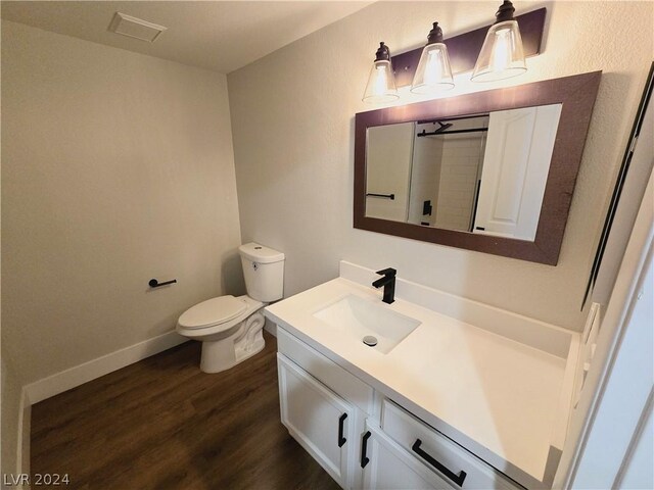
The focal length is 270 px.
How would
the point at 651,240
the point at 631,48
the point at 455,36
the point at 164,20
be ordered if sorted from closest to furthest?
the point at 651,240 < the point at 631,48 < the point at 455,36 < the point at 164,20

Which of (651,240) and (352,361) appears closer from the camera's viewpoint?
(651,240)

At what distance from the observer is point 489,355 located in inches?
38.1

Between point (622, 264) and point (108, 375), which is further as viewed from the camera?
point (108, 375)

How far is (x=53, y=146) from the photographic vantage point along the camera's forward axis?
1.56 metres

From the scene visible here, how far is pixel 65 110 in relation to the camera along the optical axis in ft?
5.15

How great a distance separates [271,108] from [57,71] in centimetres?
116

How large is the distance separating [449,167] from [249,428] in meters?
1.72

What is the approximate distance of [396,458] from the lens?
2.93 feet

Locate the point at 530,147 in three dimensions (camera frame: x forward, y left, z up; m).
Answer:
(0.92, -0.69, 0.33)

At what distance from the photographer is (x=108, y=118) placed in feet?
5.62

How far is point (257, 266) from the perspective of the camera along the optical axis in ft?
6.71

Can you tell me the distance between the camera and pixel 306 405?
122 centimetres

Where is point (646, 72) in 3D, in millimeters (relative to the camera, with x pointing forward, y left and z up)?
(673, -784, 423)

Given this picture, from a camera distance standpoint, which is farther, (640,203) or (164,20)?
(164,20)

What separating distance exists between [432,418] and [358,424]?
377 millimetres

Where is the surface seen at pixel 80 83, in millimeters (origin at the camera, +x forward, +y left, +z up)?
(1586, 1426, 936)

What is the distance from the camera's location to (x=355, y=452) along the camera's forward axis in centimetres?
106

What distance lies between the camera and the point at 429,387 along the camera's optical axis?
816mm

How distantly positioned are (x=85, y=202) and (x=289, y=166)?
50.8 inches

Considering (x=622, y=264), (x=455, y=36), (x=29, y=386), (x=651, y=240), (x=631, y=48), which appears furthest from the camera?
(x=29, y=386)

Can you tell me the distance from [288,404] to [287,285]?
0.89 metres

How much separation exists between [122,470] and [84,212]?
1456 mm
